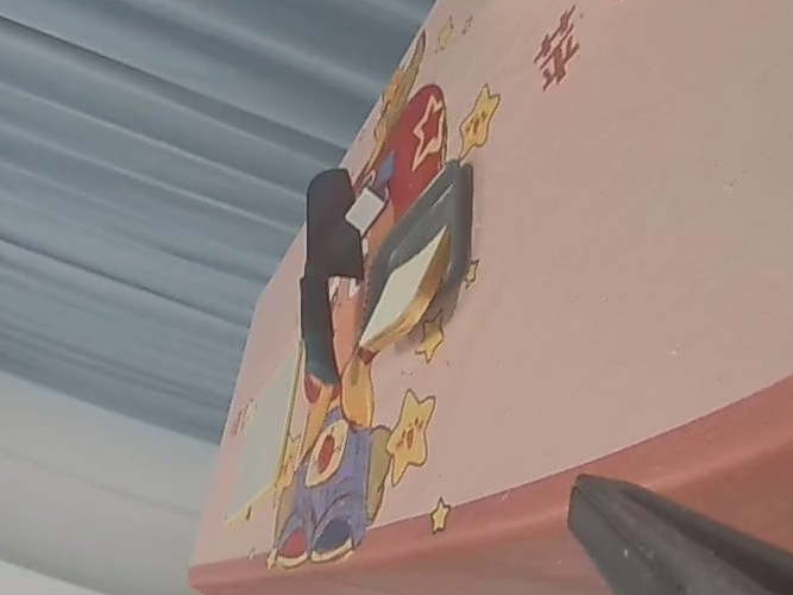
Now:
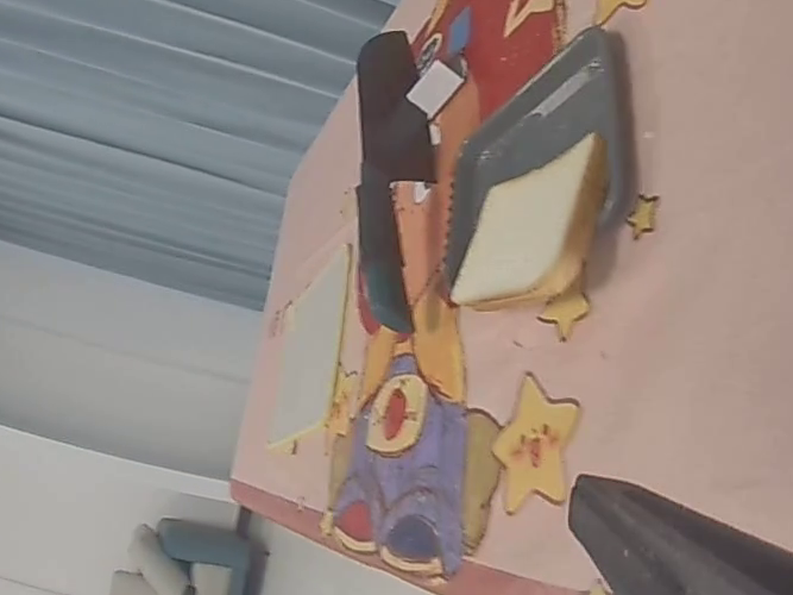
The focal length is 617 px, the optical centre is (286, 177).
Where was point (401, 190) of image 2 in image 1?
[337, 285]
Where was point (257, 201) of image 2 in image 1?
[219, 330]
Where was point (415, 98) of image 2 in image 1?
[351, 218]
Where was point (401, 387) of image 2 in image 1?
[331, 432]
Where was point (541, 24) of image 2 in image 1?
[432, 160]
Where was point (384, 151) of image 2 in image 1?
[325, 256]
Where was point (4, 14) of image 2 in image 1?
[0, 138]
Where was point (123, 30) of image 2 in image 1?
[109, 161]
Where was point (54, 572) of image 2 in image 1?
out of view
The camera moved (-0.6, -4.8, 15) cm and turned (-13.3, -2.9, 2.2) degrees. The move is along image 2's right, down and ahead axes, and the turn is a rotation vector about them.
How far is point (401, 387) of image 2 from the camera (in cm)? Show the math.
Match in image 1: (331, 432)
Lens distortion: too large to triangulate
Depth by eye ≈ 41.2 cm
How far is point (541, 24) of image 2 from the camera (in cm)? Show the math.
Match in image 1: (432, 160)
Lens distortion: too large to triangulate
Depth by eye ≈ 35.5 cm
